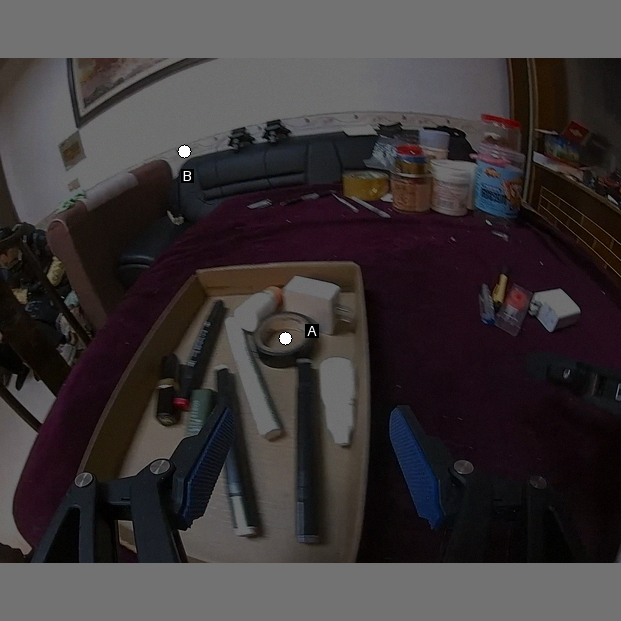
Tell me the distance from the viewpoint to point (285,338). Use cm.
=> 27.0
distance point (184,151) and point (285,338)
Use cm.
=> 184.7
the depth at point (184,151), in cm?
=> 151.4
